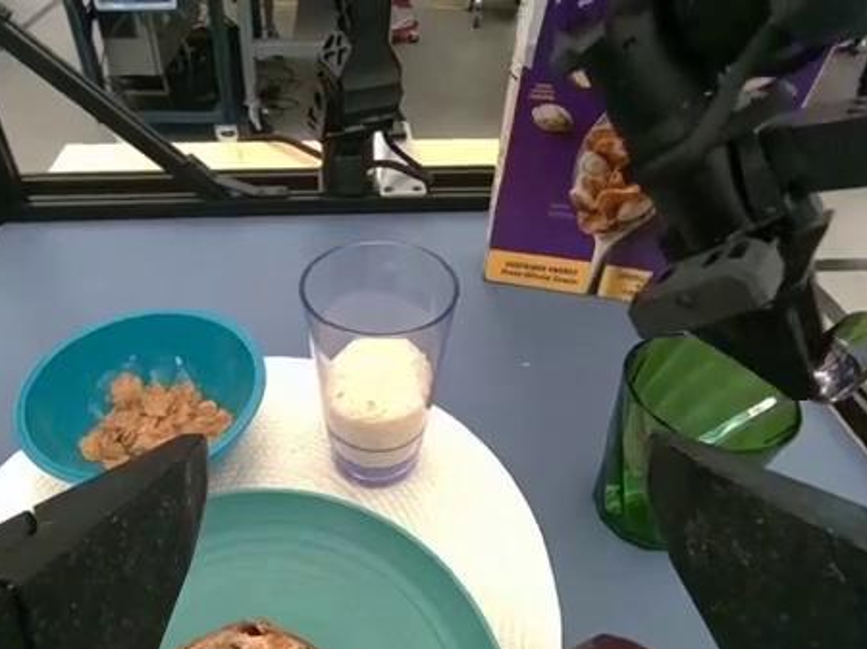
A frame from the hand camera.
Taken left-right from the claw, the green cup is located eighteen centimetres right.
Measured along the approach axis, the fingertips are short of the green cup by twenty-four centimetres.
